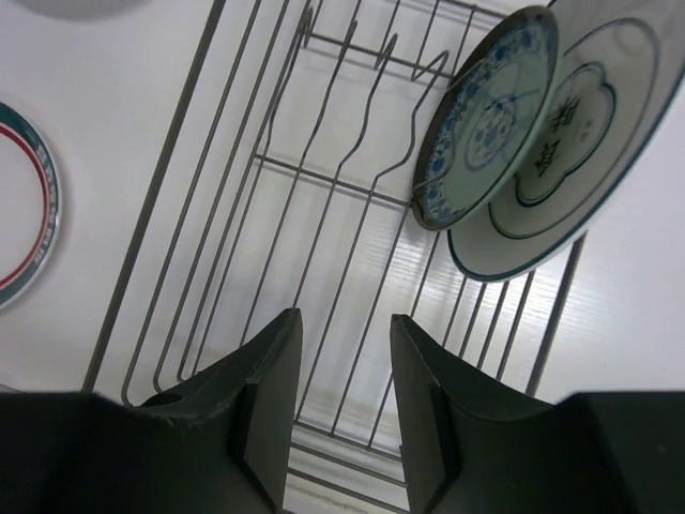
How big is the gap between the gripper tips and the small teal patterned plate at pixel (488, 120)? Answer: About 0.205 meters
Forward distance along the approach axis, fingertips to the white dark-rimmed plate at pixel (624, 53)? Answer: About 0.138 meters
Could you tell me how far to the left or right the dish rack at pixel (293, 220) is from the fingers? Answer: Left by 0.043 meters
how much further forward from the fingertips to the dish rack at pixel (293, 220) Answer: About 0.176 meters
How far across, left or right, is the white dark-rimmed plate at pixel (624, 53) from the jaws? Answer: Right by 0.144 meters
